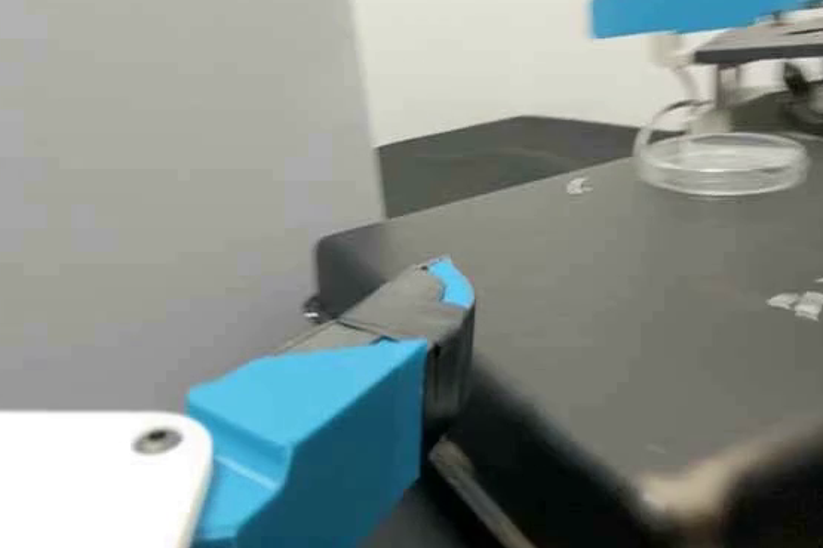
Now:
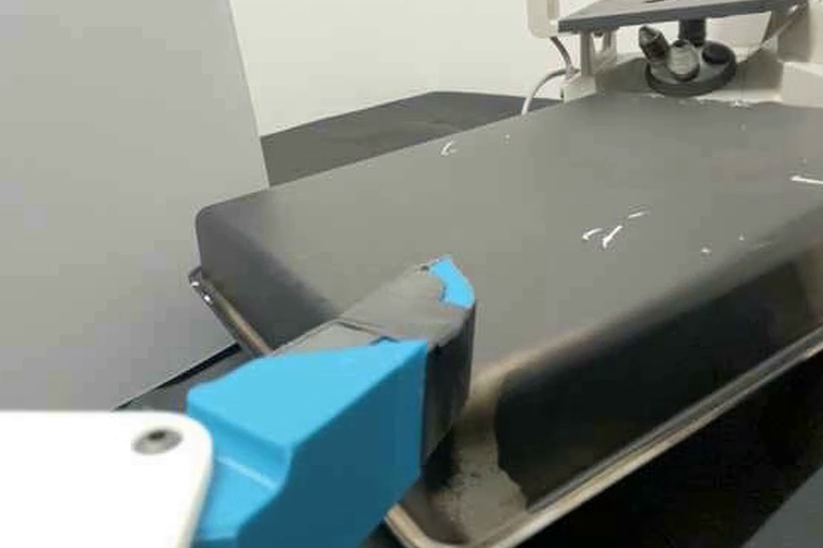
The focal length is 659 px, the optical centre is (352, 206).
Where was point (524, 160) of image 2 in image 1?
[668, 205]
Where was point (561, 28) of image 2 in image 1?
[692, 59]
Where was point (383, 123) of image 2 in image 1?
[474, 146]
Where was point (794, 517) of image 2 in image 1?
out of view
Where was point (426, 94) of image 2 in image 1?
[521, 117]
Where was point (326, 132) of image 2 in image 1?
[416, 153]
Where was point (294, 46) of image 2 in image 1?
[387, 65]
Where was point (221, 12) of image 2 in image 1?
[346, 39]
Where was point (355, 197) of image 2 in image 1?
[481, 236]
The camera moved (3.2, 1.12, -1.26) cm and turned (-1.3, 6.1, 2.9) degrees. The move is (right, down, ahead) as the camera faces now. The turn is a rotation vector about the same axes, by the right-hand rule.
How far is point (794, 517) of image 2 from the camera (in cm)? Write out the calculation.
In image 1: out of view, so can't triangulate
Depth ≈ 26.8 cm
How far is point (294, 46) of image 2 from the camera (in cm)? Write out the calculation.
In image 1: (387, 65)
Lens distortion: small
Without the rotation = (387, 65) rotated by (1.3, -6.1, -2.9) degrees = (309, 49)
Disparity in x = 309 − 294 = 15 px
Pixels from centre = 309 − 352 = -43 px
Depth = (focal length × move right − pixels from centre × move ahead) ÷ disparity = (659 × 3.2 − (-43) × (-1.26)) ÷ 15 = (2108.8 − 54.18) ÷ 15 = 2054.62 ÷ 15 = 137.0 cm
